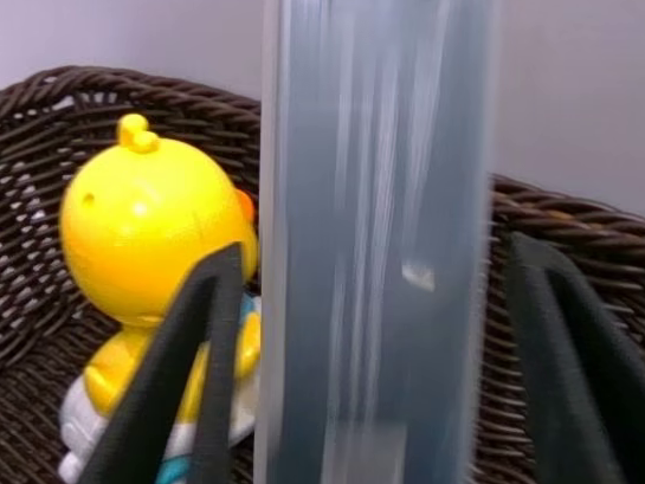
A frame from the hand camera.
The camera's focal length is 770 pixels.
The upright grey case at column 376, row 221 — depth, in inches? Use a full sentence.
Measured from the camera, the upright grey case at column 376, row 221 is 4.0 inches away.

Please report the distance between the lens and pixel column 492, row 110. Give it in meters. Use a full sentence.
The estimated depth of pixel column 492, row 110 from the camera is 0.248 meters.

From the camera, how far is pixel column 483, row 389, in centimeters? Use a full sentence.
The camera is separated from pixel column 483, row 389 by 27.7 centimeters.

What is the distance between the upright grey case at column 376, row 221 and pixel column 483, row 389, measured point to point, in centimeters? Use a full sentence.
The upright grey case at column 376, row 221 and pixel column 483, row 389 are 19.1 centimeters apart.

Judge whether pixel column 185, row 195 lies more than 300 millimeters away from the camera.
Nope.

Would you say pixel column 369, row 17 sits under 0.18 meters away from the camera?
Yep.

